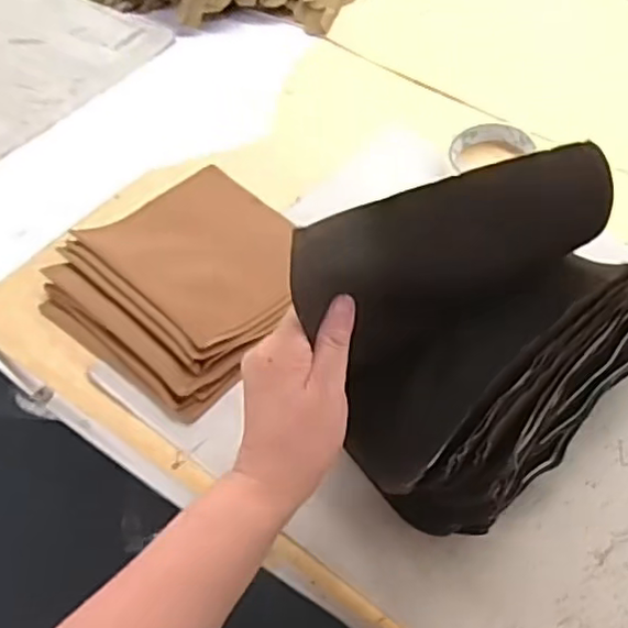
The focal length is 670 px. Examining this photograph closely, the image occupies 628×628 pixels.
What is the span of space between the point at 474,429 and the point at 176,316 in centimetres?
27.4

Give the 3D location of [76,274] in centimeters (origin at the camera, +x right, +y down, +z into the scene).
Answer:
(-18.2, -2.7, 62.4)

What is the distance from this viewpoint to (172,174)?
0.699 m

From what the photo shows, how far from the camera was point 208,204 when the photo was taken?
0.651m

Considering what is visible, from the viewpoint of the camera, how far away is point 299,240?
0.374m

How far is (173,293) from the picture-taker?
573 millimetres

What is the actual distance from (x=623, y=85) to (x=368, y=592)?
57.4 centimetres

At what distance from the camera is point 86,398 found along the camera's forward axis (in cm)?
57.5

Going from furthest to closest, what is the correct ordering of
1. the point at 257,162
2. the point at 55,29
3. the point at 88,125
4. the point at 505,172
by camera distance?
the point at 55,29, the point at 88,125, the point at 257,162, the point at 505,172

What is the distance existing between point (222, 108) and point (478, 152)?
0.871 ft

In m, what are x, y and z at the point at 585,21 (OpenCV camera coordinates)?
(0.310, -0.328, 0.752)

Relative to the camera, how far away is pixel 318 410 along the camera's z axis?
0.390 metres

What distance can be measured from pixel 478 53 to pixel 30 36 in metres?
0.507

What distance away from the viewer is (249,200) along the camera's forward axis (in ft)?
2.140

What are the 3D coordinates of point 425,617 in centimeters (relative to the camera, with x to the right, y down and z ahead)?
(6.9, 18.9, 39.6)

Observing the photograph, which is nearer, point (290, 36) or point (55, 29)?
point (290, 36)

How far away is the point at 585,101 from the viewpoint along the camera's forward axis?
67.9cm

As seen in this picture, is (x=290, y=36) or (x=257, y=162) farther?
(x=290, y=36)

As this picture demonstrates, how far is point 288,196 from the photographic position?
0.669m

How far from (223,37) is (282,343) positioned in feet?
1.786

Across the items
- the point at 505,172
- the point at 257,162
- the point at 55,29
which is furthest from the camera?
the point at 55,29
